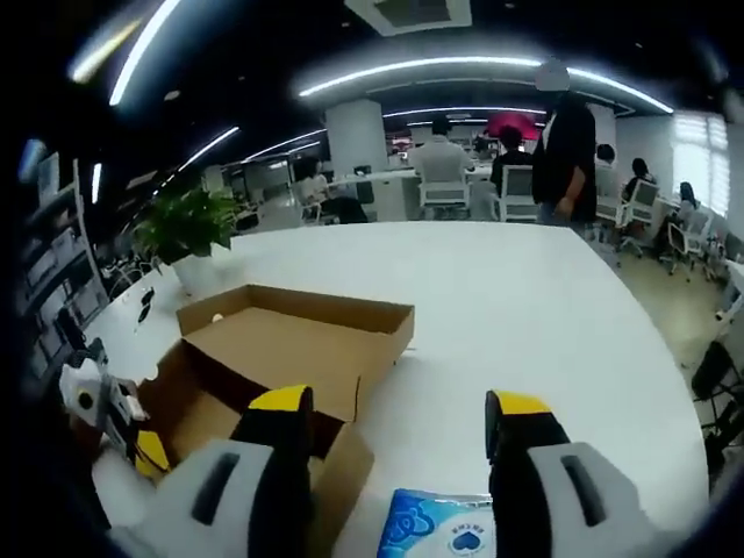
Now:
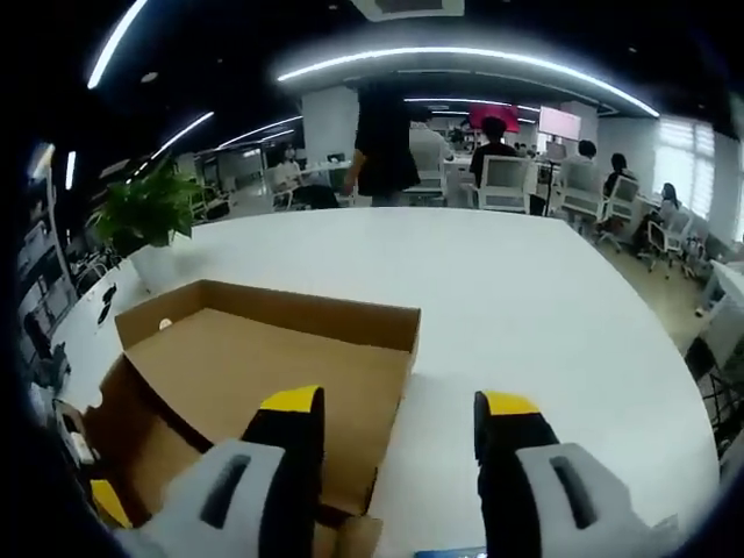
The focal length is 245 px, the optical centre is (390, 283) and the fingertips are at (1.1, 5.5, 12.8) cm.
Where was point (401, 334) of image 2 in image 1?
[396, 323]
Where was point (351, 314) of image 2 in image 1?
[360, 309]
